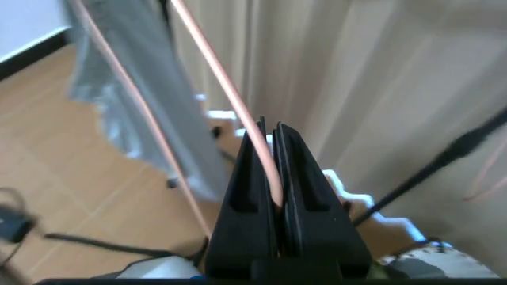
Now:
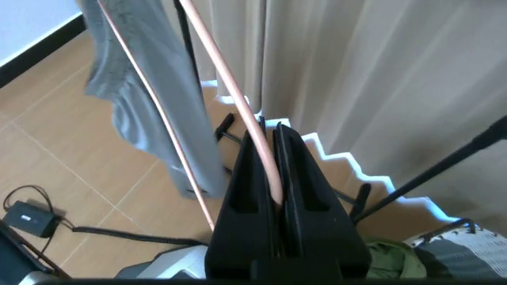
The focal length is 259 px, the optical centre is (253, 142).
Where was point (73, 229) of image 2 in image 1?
[45, 236]
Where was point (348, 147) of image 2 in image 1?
[331, 164]
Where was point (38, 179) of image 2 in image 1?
[14, 181]
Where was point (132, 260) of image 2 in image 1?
[104, 270]
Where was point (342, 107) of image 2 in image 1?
[324, 123]
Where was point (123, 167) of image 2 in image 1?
[104, 174]
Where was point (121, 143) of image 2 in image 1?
[106, 150]
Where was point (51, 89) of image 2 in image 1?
[38, 93]
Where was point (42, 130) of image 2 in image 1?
[24, 132]
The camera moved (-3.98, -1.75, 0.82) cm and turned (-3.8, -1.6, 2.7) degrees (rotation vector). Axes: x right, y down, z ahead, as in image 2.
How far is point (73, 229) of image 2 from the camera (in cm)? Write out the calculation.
In image 1: (45, 236)
Lens distortion: small
Without the rotation = (45, 236) rotated by (3.8, 1.6, -2.7) degrees = (65, 224)
Shift in x = 65 - 73 = -8 px, too small to triangulate
Estimated depth ≈ 101.5 cm
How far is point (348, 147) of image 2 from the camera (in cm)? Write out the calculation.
In image 1: (331, 164)
Lens distortion: small
Without the rotation = (331, 164) rotated by (3.8, 1.6, -2.7) degrees = (339, 143)
Shift in x = 339 - 348 = -9 px, too small to triangulate
Estimated depth ≈ 114.7 cm
